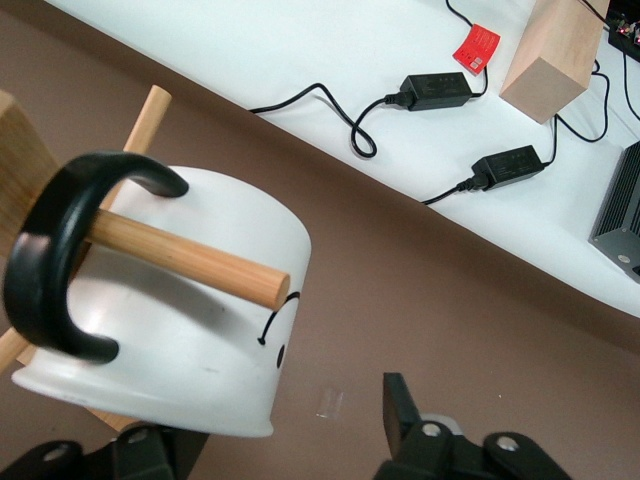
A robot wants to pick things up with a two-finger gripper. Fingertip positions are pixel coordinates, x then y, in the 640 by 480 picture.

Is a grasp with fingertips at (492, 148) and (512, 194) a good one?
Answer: Yes

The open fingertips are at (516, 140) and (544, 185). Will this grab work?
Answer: No

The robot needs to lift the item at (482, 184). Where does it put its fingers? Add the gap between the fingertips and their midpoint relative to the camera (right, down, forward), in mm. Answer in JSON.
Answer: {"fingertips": [[489, 153], [509, 190]], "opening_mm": 67, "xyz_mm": [270, -111, 591]}

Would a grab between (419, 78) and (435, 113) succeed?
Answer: Yes

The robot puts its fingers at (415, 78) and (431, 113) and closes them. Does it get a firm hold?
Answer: Yes

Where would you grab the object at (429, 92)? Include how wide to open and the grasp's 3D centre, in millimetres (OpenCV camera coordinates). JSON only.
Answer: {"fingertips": [[396, 75], [424, 119]], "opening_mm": 85, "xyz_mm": [132, -224, 588]}

